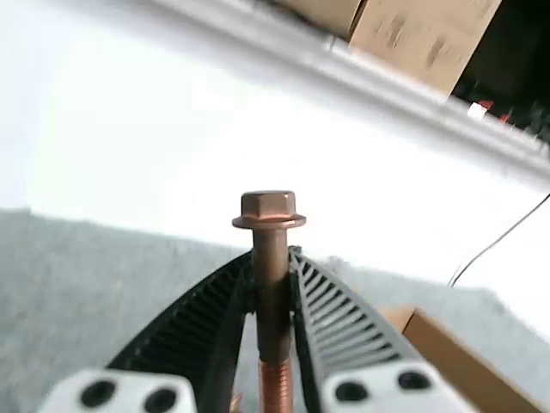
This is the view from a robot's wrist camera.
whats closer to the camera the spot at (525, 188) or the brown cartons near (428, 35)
The brown cartons near (428, 35)

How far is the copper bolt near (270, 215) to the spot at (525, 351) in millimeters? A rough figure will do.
659 millimeters

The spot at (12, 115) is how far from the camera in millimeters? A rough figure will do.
355 millimeters

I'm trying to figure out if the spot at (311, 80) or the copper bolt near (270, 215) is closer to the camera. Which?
The copper bolt near (270, 215)

